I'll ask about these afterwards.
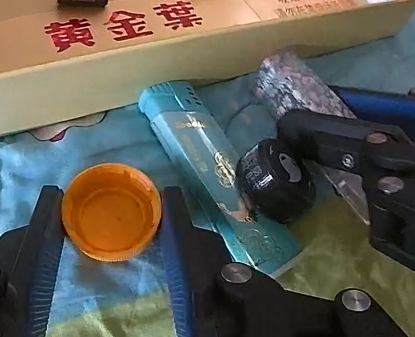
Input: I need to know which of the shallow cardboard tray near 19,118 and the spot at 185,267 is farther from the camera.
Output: the shallow cardboard tray near 19,118
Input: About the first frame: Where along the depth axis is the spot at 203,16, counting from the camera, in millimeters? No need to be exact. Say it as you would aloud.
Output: one hundred eighty-nine millimetres
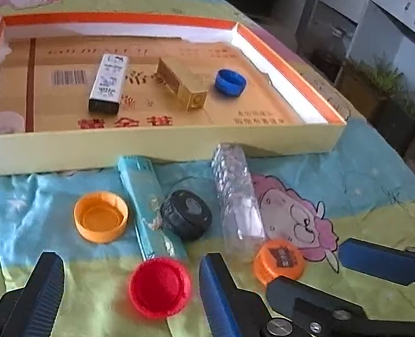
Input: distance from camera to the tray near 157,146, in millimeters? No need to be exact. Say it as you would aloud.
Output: two hundred twenty-seven millimetres
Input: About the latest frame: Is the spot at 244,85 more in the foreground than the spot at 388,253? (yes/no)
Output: no
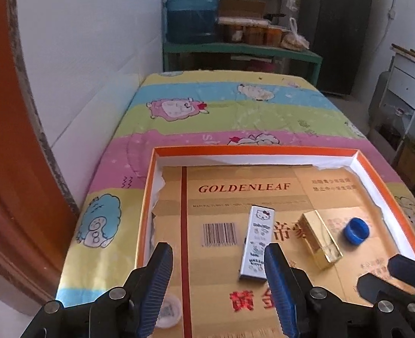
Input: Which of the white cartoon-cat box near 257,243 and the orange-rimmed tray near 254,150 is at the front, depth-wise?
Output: the white cartoon-cat box
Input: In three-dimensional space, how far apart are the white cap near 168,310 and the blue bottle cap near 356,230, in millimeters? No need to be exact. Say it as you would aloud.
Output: two hundred sixteen millimetres
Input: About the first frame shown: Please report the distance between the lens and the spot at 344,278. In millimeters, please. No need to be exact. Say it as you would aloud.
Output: one hundred forty millimetres
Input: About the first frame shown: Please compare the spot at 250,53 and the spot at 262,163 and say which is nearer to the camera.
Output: the spot at 262,163
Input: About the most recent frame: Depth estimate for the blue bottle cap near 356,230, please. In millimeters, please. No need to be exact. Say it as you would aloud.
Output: two hundred nineteen millimetres
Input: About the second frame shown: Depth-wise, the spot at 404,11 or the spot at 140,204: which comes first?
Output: the spot at 140,204
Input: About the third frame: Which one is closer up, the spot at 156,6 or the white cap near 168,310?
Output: the white cap near 168,310
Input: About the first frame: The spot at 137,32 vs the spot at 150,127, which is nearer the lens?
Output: the spot at 150,127
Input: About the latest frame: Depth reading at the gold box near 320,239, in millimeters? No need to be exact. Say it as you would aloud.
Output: one hundred ninety-nine millimetres
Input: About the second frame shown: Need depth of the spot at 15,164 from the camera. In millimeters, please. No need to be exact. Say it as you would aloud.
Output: one hundred ninety-one millimetres
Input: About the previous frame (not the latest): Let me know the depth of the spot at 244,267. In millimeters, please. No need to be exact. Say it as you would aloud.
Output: one hundred ninety-six millimetres
